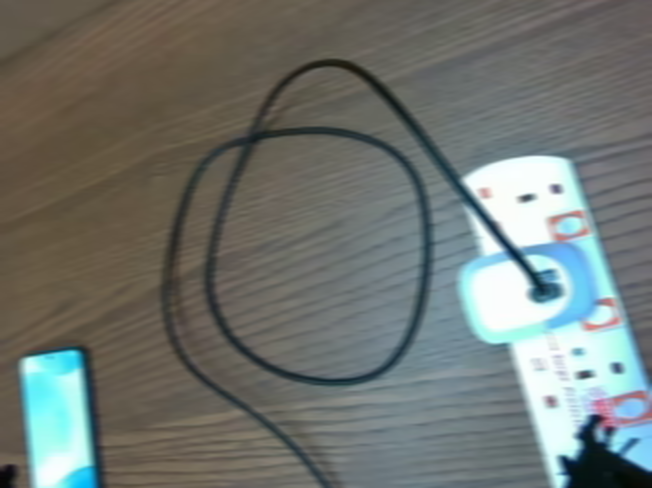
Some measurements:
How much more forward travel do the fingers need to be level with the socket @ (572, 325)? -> About 0.230m.
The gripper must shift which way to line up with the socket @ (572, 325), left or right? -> I'd say right.
